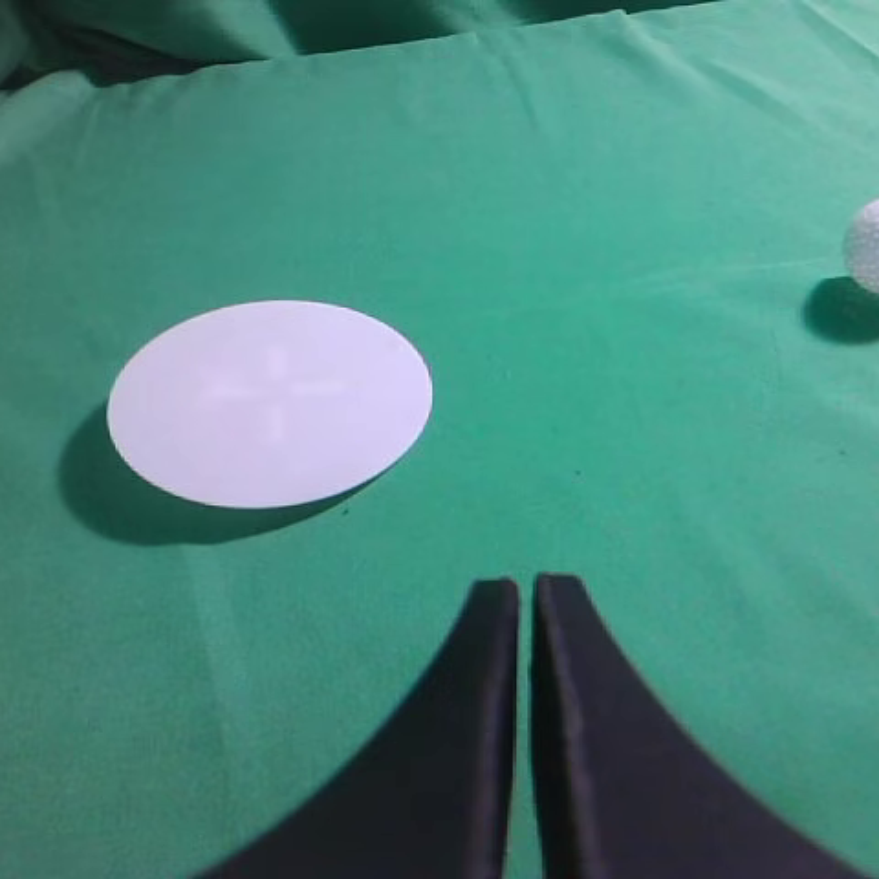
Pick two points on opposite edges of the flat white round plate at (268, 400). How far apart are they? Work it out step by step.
Physical size ≈ 11.8 cm
Edges: (108, 404), (431, 404)
Apparent size = 431 − 108 = 323 px
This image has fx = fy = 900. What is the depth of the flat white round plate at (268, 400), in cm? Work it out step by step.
Distance from the camera = focal length × physical size / apparent size = 900 × 11.8 / 323 = 32.9 cm
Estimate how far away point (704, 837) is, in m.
0.07
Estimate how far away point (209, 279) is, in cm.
42.6
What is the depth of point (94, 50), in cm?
64.5
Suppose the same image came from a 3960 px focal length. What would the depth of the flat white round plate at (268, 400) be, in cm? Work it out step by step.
Distance from the camera = focal length × physical size / apparent size = 3960 × 11.8 / 323 = 144.7 cm
